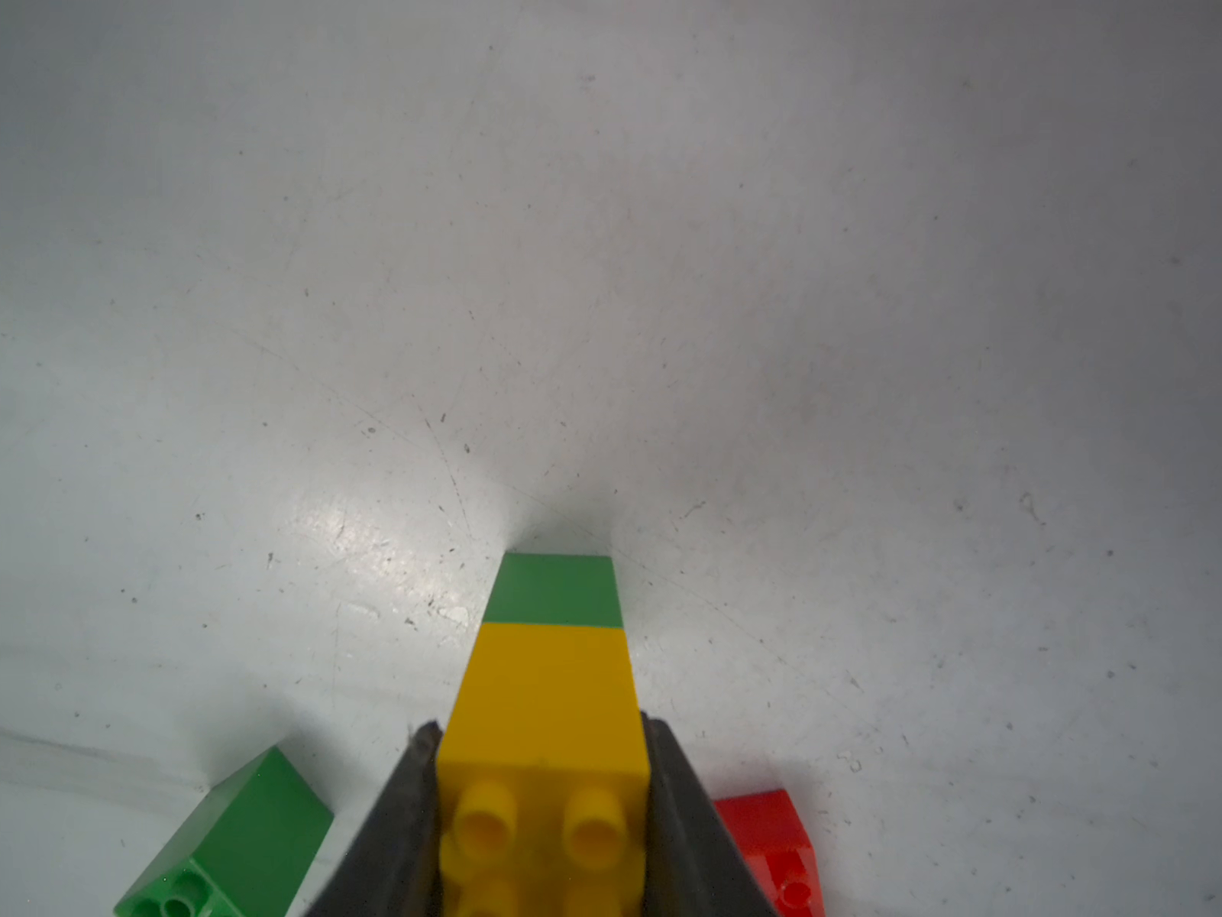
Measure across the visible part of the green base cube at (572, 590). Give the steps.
Actual size ≈ 3.0 cm
Edges: (493, 588), (617, 592)
Size in pixels = sqrt((617 - 493)^2 + (592 - 588)^2) = 124 px
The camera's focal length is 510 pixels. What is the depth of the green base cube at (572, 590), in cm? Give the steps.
Distance from the camera = focal length * actual size / size in pixels = 510 * 3.0 / 124 = 12.3 cm
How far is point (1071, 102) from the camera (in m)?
0.12
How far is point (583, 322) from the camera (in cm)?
13.0
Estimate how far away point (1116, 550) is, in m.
0.13
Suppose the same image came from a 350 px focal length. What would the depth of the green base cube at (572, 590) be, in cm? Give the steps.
Distance from the camera = focal length * actual size / size in pixels = 350 * 3.0 / 124 = 8.5 cm
